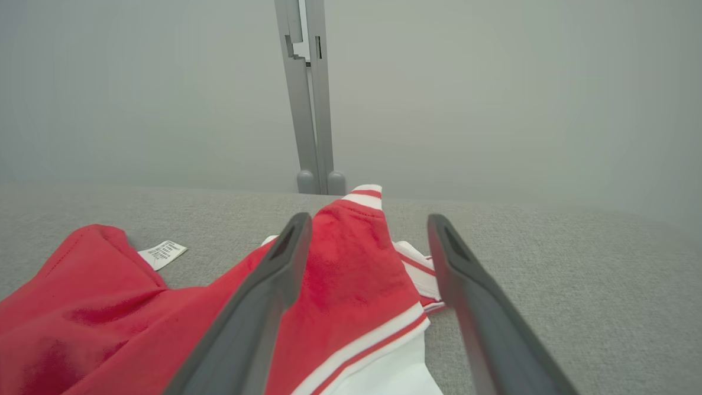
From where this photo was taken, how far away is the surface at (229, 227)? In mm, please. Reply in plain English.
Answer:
From the look of it, the surface at (229, 227) is 298 millimeters from the camera.
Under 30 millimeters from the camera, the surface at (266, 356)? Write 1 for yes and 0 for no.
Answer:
0
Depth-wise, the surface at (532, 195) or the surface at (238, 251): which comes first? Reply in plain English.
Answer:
Checking the surface at (532, 195) against the surface at (238, 251), the one with less depth is the surface at (238, 251).
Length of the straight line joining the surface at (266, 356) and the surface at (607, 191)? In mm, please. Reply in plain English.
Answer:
The real-world distance between the surface at (266, 356) and the surface at (607, 191) is approximately 761 millimeters.
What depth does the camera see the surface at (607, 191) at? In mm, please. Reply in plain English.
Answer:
Looking through the camera, the surface at (607, 191) is about 585 millimeters away.
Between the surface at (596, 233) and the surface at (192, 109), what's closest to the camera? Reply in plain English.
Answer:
Out of the surface at (596, 233) and the surface at (192, 109), closest to the camera is the surface at (596, 233).
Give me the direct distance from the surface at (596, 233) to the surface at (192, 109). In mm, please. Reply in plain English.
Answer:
distance from the surface at (596, 233) to the surface at (192, 109) is roughly 701 millimeters
